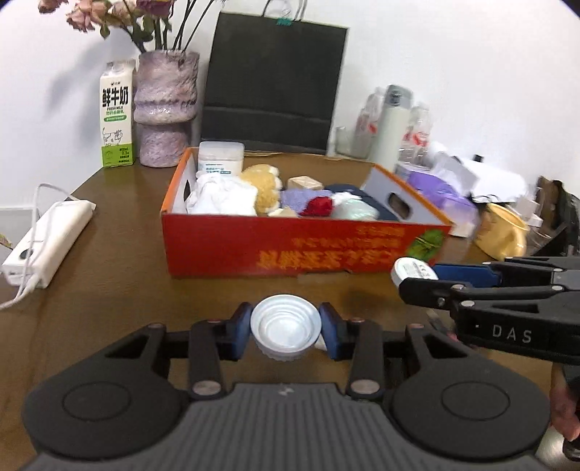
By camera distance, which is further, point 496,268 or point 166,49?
point 166,49

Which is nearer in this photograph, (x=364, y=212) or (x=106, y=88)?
(x=364, y=212)

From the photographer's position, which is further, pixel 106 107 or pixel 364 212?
pixel 106 107

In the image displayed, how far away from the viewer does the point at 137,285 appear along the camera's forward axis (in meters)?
0.23

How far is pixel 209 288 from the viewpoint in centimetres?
24.7

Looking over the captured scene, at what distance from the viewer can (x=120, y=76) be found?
0.39 metres

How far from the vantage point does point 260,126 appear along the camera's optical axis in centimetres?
49.0

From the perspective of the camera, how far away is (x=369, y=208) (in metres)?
0.31

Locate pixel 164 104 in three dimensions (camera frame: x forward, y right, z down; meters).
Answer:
(0.420, -0.228, -0.255)

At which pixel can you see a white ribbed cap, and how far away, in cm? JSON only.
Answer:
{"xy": [285, 332], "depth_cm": 12.5}

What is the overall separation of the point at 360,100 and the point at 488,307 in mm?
622

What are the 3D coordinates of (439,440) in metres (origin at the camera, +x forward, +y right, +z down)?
(0.036, 0.030, 0.040)

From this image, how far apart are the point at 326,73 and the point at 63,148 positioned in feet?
2.23

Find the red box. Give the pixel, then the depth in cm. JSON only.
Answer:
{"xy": [274, 247], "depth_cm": 24.8}

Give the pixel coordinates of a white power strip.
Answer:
[46,238]

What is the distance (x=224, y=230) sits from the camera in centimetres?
22.6

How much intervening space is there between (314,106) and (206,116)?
210 millimetres

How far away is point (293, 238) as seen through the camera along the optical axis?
246 mm

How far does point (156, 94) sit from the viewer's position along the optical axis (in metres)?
0.40

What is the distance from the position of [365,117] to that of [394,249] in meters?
0.44
